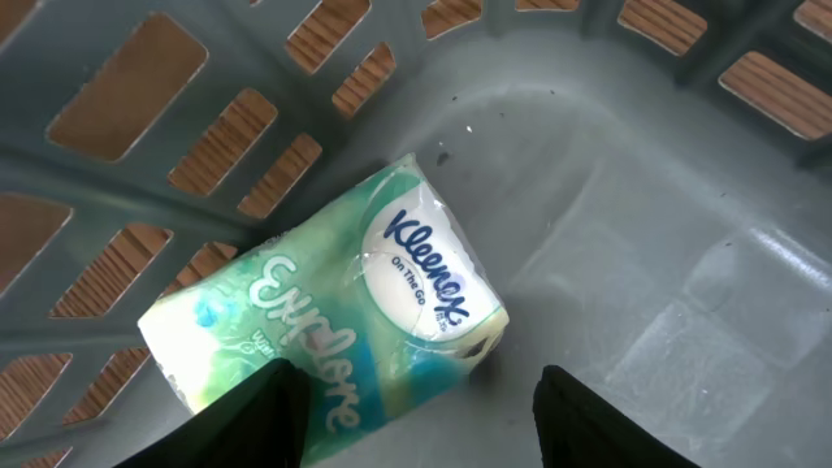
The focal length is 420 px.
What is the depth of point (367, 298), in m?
0.101
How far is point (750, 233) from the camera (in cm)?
11.4
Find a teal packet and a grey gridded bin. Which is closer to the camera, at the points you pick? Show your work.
Teal packet: pixel (359, 298), depth ≈ 10.1 cm
Grey gridded bin: pixel (637, 203), depth ≈ 12.1 cm
Depths: 10.1 < 12.1
Closer to the camera: teal packet
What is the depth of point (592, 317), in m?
0.119
